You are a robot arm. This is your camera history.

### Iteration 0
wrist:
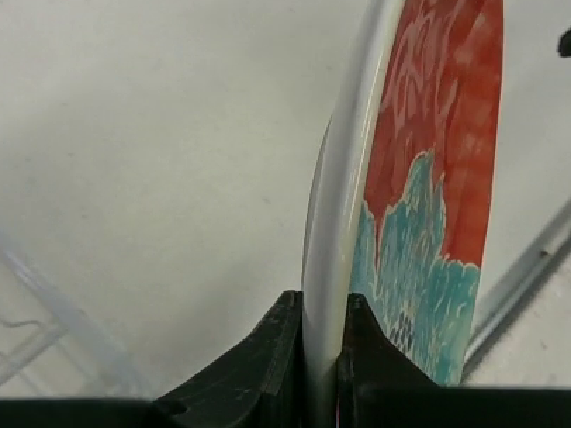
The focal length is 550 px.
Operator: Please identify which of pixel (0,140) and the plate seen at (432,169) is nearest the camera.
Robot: The plate seen at (432,169)
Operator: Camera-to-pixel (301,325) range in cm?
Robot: About 11.9 centimetres
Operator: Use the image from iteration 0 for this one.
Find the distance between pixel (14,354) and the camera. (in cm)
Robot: About 40.4 centimetres

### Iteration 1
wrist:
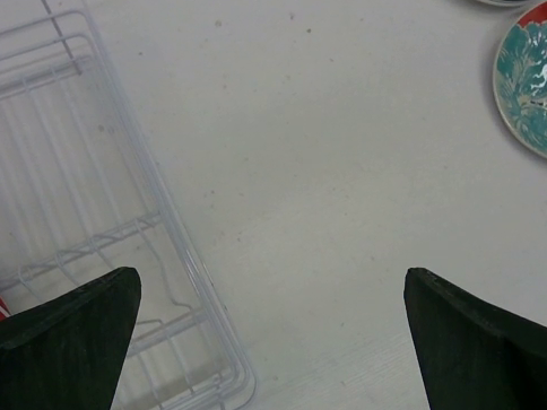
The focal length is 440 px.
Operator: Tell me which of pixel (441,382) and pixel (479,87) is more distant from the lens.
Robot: Pixel (479,87)

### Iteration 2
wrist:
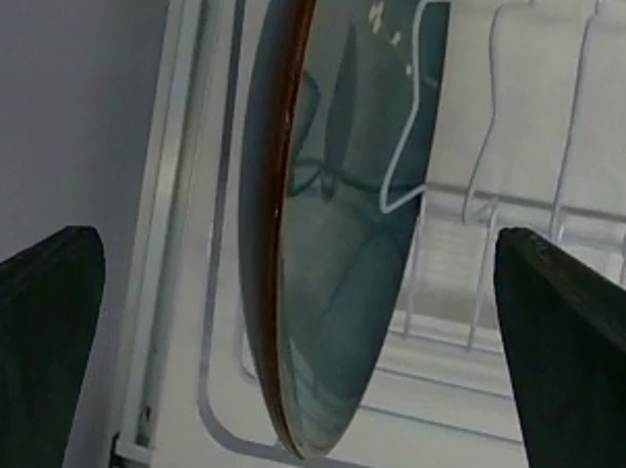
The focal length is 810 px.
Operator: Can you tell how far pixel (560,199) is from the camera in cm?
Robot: About 36.5 centimetres
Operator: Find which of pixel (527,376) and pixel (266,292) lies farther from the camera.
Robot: Pixel (266,292)
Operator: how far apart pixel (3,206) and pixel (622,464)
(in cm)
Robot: About 30.2 centimetres
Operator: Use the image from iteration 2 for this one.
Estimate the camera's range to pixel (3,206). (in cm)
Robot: About 34.0 centimetres
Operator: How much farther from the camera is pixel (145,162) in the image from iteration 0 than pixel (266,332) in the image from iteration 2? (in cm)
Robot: 27.0 centimetres
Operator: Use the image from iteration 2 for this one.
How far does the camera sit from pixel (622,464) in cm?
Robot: About 8.7 centimetres
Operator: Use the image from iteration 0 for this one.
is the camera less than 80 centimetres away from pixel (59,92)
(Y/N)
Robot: Y
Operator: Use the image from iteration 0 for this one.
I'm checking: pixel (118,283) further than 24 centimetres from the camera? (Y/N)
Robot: Y
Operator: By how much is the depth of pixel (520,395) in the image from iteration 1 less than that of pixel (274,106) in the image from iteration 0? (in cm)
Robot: 42.4 centimetres
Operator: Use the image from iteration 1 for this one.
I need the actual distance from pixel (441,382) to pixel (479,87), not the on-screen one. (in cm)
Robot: About 51.6 centimetres
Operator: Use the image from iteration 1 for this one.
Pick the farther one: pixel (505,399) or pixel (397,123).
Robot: Pixel (397,123)
